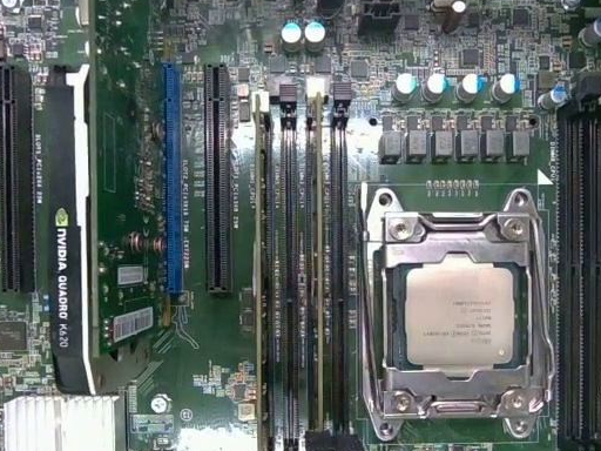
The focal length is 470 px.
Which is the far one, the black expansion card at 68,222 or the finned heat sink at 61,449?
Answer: The finned heat sink
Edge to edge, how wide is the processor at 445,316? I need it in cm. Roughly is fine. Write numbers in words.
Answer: Four centimetres
